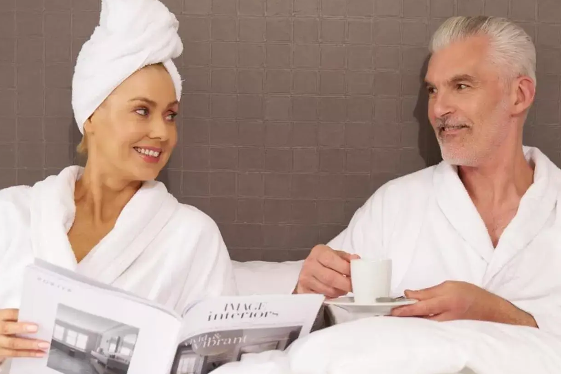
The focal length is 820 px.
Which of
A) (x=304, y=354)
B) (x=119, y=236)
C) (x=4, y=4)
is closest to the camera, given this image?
(x=304, y=354)

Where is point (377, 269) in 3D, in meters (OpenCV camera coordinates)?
(0.19, 0.16, 1.58)

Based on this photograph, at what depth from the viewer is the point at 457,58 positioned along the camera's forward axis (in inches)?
82.1

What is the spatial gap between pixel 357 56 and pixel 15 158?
990mm

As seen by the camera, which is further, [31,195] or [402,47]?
[402,47]

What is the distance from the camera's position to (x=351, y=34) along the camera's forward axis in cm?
229

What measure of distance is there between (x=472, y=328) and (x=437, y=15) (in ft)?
3.80

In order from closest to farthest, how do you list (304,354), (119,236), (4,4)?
(304,354)
(119,236)
(4,4)

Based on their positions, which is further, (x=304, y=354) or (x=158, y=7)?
(x=158, y=7)

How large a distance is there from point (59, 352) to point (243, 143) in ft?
3.18

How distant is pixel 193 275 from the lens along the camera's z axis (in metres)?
1.89

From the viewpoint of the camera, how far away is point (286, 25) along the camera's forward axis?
2283mm

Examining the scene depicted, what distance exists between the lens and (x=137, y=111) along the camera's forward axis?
1.86m

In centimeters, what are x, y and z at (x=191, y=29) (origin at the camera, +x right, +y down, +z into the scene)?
(-25, -43, 228)

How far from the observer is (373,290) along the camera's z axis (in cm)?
158

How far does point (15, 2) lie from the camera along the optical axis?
2268mm

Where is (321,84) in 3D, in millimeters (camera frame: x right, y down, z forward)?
(114, -287, 2287)

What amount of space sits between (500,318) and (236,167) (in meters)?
0.86

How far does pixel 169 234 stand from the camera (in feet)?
6.17

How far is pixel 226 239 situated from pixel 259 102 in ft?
1.30

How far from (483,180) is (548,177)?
166mm

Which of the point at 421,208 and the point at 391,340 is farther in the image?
the point at 421,208

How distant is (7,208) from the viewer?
1.81 meters
